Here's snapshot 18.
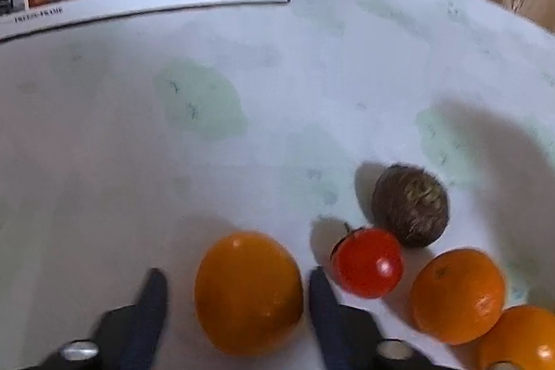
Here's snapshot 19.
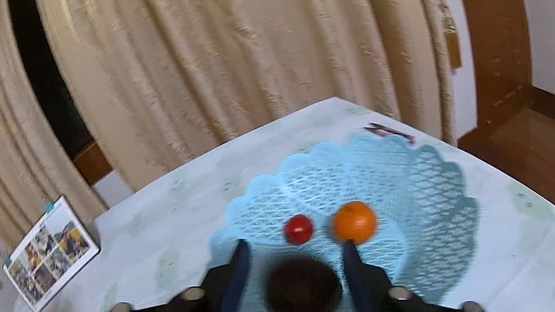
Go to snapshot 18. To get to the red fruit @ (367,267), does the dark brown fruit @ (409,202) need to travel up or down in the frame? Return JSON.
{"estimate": "down"}
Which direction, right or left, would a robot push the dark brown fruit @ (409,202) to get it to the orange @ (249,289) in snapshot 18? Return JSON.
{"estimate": "left"}
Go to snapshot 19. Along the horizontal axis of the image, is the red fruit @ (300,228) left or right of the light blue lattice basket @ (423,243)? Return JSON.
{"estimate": "left"}
